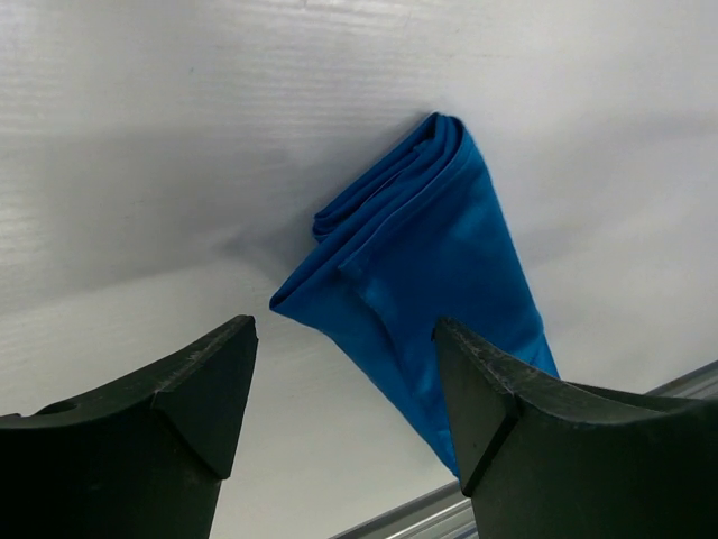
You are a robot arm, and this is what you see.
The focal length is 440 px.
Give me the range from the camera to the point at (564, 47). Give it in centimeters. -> 19.7 cm from the camera.
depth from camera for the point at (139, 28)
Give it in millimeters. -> I'd say 126 mm.
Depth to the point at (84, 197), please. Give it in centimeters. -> The point at (84, 197) sits about 14.1 cm away.
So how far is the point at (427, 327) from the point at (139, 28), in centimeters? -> It comes to 16.3 cm.
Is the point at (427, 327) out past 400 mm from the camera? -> No.
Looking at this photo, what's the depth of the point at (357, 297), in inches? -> The point at (357, 297) sits about 7.3 in away.
